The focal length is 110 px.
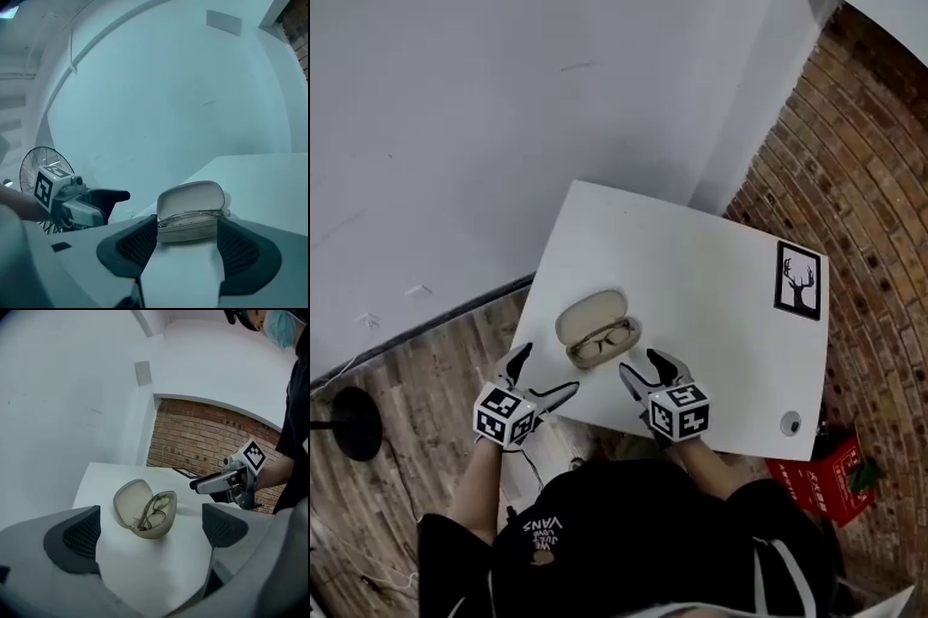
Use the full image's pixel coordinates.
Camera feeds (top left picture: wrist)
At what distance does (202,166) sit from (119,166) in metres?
0.685

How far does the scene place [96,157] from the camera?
1072 mm

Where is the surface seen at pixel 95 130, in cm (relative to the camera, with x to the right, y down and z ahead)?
(-55.2, -22.4, 99.1)

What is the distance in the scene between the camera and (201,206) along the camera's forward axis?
20.6cm

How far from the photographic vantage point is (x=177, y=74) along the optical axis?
1.902ft

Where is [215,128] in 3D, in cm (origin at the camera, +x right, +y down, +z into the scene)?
(35.4, -15.8, 54.6)

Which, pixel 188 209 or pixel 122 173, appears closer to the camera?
pixel 188 209

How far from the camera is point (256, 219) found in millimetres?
113

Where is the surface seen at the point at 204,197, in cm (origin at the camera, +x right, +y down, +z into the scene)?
(11.3, 10.1, 21.2)

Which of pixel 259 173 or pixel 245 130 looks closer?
pixel 259 173

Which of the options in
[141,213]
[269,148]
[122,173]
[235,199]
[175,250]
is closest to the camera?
[175,250]

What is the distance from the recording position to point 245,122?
45.7 centimetres

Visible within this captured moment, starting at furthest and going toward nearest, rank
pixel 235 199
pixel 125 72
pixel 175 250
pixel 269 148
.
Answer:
pixel 125 72 > pixel 269 148 > pixel 235 199 > pixel 175 250

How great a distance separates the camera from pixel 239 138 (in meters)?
0.492

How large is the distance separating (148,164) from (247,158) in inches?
25.12

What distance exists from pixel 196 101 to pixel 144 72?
422 mm

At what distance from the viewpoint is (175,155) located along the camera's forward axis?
0.699 metres

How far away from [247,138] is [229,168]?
1.059ft

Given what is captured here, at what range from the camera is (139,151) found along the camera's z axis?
2.679ft

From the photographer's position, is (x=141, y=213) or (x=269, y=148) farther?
(x=269, y=148)

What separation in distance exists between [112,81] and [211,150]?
0.915 meters

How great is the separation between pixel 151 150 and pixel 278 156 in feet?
2.369

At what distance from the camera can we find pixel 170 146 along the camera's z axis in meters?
0.700
